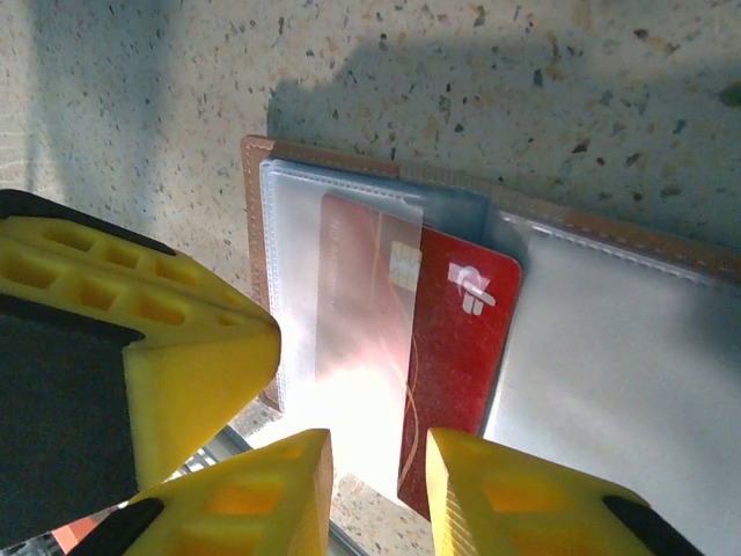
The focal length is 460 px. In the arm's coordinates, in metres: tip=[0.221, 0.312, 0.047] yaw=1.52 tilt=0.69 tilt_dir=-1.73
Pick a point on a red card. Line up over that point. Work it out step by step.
Red card: at (463, 336)
Going straight down, the gripper lands at: (442, 393)
Offset right in the picture ≈ 0.005 m
Offset up in the picture ≈ 0.017 m
Picture right, in the arm's axes = (cos(yaw), sin(yaw)) = (cos(1.52), sin(1.52)) = (0.051, 0.999)
Picture up, in the arm's axes = (-sin(yaw), cos(yaw)) = (-0.999, 0.051)
Move = offset right × picture right + offset up × picture up = 0.005 × (0.051, 0.999) + 0.017 × (-0.999, 0.051) = (-0.017, 0.006) m
New position = tip + move = (0.221, 0.312) + (-0.017, 0.006) = (0.204, 0.318) m
Length of the move = √((-0.017)² + 0.006²) = 0.018 m
Lined up to begin with (within 0.02 m)? 0.018 < 0.02, so yes
